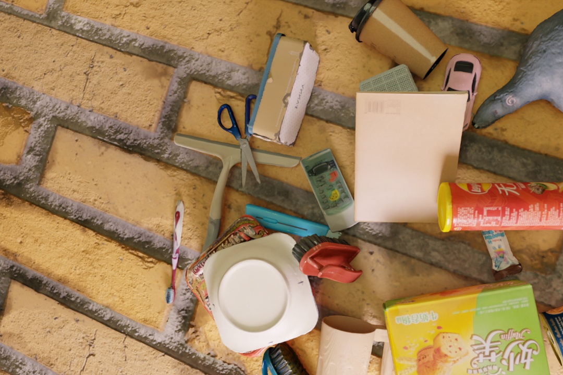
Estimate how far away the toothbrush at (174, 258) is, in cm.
85.9
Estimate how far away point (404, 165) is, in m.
0.686
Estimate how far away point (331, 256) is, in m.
0.686
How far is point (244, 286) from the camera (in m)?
0.745
